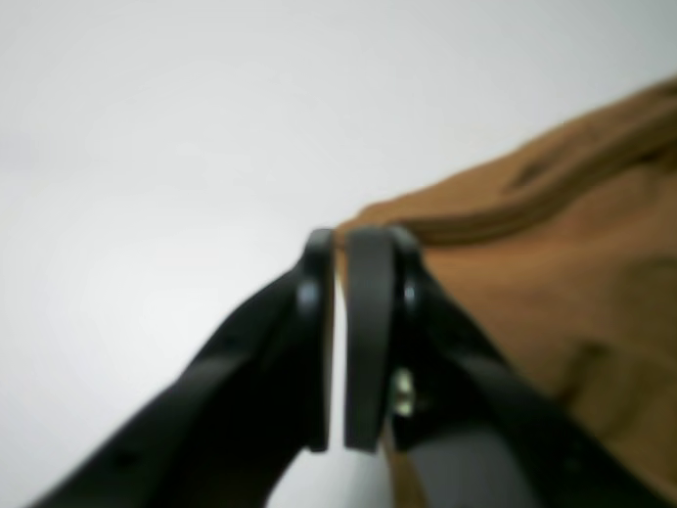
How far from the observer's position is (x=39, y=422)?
0.555 ft

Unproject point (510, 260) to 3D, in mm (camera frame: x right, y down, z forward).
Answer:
(60, 3, 184)

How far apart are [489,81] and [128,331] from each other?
166 millimetres

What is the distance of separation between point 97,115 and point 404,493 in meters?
0.18

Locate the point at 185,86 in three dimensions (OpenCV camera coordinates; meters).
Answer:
(-0.060, -0.066, 0.217)

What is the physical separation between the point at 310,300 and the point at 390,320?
0.01 metres

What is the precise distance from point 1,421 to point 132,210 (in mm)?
82

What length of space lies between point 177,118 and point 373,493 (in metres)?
0.15

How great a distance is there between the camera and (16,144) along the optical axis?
209 mm

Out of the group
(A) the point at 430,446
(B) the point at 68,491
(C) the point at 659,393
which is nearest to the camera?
(B) the point at 68,491

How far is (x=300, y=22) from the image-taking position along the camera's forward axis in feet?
0.75

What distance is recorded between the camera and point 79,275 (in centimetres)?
18.8

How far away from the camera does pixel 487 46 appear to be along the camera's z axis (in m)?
0.22

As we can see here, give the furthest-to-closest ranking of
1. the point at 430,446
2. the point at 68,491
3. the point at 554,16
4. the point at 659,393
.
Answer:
the point at 554,16, the point at 659,393, the point at 430,446, the point at 68,491

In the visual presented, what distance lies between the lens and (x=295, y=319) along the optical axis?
0.310ft

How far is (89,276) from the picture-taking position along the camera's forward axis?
188 millimetres

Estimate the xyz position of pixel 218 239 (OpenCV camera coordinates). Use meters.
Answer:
(-0.043, -0.005, 0.193)

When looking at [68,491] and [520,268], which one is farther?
[520,268]

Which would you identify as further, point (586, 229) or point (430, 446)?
point (586, 229)

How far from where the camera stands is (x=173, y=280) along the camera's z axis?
0.19 meters

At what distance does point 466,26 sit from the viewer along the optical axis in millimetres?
227

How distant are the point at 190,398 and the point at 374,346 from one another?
3.6 cm

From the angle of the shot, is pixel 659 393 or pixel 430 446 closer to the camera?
pixel 430 446
